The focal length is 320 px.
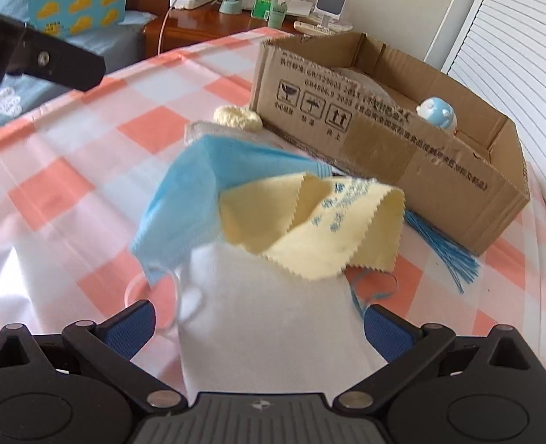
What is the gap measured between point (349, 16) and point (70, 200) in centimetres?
99.5

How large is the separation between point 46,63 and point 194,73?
27.5 centimetres

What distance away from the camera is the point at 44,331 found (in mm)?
135

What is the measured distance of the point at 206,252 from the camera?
0.166m

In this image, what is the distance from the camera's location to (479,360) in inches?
2.51

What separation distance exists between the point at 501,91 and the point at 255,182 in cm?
71.1

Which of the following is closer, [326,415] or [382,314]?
[326,415]

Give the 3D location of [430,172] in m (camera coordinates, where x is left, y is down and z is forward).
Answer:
(-0.121, -0.038, 0.226)

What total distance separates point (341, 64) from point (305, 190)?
301 millimetres

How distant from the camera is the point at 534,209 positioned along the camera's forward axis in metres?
0.343

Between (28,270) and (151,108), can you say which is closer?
(28,270)

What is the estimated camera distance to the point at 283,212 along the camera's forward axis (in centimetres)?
20.0

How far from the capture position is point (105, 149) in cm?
23.6

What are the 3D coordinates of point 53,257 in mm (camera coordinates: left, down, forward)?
(134, 21, 165)

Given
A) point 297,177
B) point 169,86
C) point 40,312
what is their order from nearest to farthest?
point 40,312 → point 297,177 → point 169,86

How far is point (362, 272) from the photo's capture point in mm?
212

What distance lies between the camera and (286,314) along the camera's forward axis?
13.0cm

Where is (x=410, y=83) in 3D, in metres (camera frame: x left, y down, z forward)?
(-0.198, -0.199, 0.408)

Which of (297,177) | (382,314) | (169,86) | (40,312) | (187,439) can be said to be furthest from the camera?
(169,86)

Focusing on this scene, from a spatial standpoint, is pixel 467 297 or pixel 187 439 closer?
pixel 187 439

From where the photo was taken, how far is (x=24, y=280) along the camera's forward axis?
0.149 metres

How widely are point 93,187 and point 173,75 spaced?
18.7 cm

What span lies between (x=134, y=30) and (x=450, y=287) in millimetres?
784
